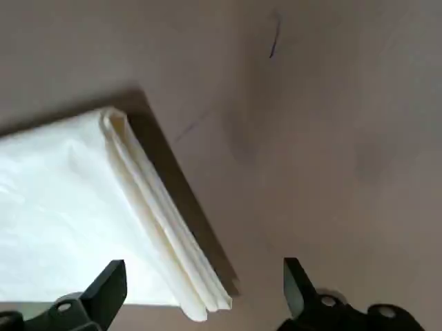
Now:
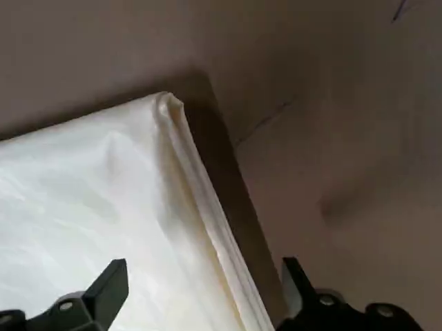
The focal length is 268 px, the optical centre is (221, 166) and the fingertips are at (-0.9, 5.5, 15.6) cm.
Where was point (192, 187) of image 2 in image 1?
[138, 182]
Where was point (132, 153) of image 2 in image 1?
[87, 156]
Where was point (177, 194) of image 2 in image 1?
[126, 187]
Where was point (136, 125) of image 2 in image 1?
[87, 135]
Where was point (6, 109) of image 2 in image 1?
out of view
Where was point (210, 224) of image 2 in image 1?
[156, 208]
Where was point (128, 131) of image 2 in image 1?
[81, 139]
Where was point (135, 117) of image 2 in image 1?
[85, 128]
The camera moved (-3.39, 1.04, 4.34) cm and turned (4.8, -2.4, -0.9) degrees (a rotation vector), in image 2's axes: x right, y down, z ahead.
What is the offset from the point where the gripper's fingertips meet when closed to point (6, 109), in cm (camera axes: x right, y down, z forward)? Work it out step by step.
Match in image 1: out of view, so can't triangulate
Depth ≈ 16.5 cm
Right of the camera ≈ -13.4 cm
Down from the camera ≈ -3.6 cm
From the fingertips = (right, down, depth) - fingertips = (-13.4, -3.6, 16.5) - (-0.9, 5.5, 15.6) = (-12.5, -9.1, 0.9) cm
If I closed now, would that point be between the fingertips? no
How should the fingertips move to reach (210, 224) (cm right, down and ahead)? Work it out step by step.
Match in image 1: (156, 208)
Lens distortion: small
Without the rotation = (156, 208) rotated by (-4.8, 2.4, 0.9) degrees = (166, 230)
Shift in x = 166 - 210 = -44 px
Pixels from centre = 166 - 221 = -55 px
Depth = (focal length * move right - pixels from centre * move ahead) / shift = (268 * (-3.39) - (-55) * 4.34) / (-44) = (-908.52 - (-238.7)) / (-44) = -669.82 / (-44) = 15.2 cm
Right of the camera = (x - centre x) * depth / focal length = (210 - 221) * 15.2 / 268 = -0.6 cm
Down from the camera = (y - centre y) * depth / focal length = (224 - 166) * 15.2 / 268 = 3.3 cm
From the fingertips = (right, down, depth) - fingertips = (-0.6, 3.3, 15.2) - (-0.9, 5.5, 15.6) = (0.3, -2.2, -0.4) cm
If I closed now, would that point be between the fingertips? no
